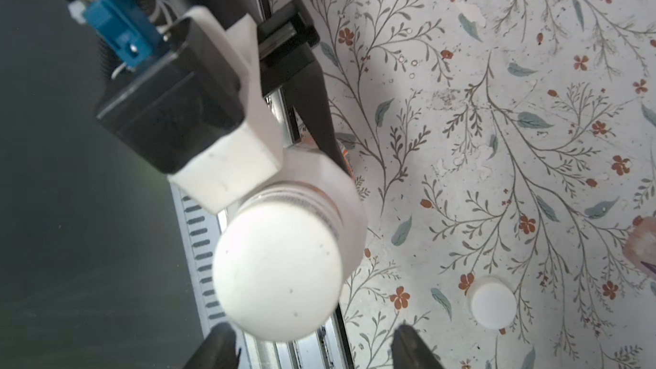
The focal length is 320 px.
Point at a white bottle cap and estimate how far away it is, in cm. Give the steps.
Location: (494, 304)
Edges: (470, 302), (515, 302)
Span in pixels = 515 - 470 = 45 px
True span ≈ 4.0 cm
Distance from the camera = focal length × true span / span in pixels = 320 × 4.0 / 45 = 28.4 cm
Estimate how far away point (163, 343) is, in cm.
32.0
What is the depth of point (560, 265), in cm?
29.1
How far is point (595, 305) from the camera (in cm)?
28.8
